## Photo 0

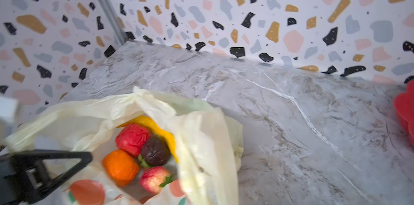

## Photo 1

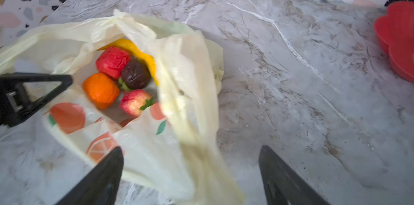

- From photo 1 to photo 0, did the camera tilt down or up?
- Up.
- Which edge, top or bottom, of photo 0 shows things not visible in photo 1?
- Top.
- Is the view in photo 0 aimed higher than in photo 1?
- Yes.
